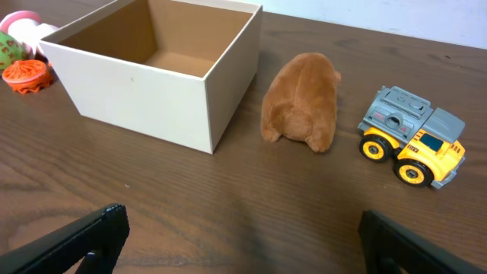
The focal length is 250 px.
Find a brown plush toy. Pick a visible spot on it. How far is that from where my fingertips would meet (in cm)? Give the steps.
Where the fingertips would meet: pixel (240, 226), depth ≈ 9.5 cm
Brown plush toy: pixel (300, 98), depth ≈ 25.0 cm
Forward = object depth - fingertip depth = 25.0 - 9.5 = 15.5 cm
Right of the fingertips ≈ 6.0 cm
Down from the fingertips ≈ -7.3 cm
Distance = √(forward² + right² + down²) = √(15.5² + 6.0² + (-7.3)²) = 18.2 cm
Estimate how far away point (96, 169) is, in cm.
26.8
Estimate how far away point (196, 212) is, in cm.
23.8
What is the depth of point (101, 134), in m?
0.302
